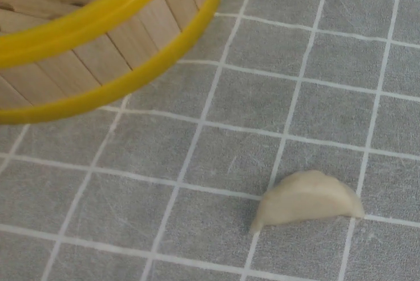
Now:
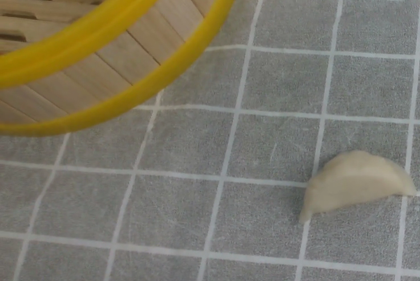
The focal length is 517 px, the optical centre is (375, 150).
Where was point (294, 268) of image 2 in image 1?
[238, 276]
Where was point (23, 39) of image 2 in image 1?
[1, 28]
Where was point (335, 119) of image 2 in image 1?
[295, 140]
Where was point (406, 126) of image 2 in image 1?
[361, 153]
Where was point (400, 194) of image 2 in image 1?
[349, 215]
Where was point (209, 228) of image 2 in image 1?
[159, 230]
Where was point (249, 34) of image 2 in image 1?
[222, 52]
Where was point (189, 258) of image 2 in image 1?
[135, 258]
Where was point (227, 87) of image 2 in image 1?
[195, 98]
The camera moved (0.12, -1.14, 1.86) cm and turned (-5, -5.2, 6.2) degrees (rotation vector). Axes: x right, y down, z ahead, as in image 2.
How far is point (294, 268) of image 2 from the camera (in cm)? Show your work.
In image 1: (238, 276)
Lens distortion: small
Corrected for the turn = (238, 276) rotated by (5, 5.2, -6.2) degrees = (300, 238)
Shift in y = 238 - 268 = -30 px
Pixels from centre = 238 - 150 = 88 px
Depth = (focal length * move down - pixels from centre * move ahead) / shift = (517 * (-1.14) - 88 * 1.86) / (-30) = (-589.38 - 163.68) / (-30) = -753.06 / (-30) = 25.1 cm
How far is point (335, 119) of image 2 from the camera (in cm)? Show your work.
In image 1: (295, 140)
Lens distortion: small
Corrected for the turn = (295, 140) rotated by (5, 5.2, -6.2) degrees = (339, 101)
Shift in y = 101 - 119 = -18 px
Pixels from centre = 101 - 150 = -49 px
Depth = (focal length * move down - pixels from centre * move ahead) / shift = (517 * (-1.14) - (-49) * 1.86) / (-18) = (-589.38 - (-91.14)) / (-18) = -498.24 / (-18) = 27.7 cm
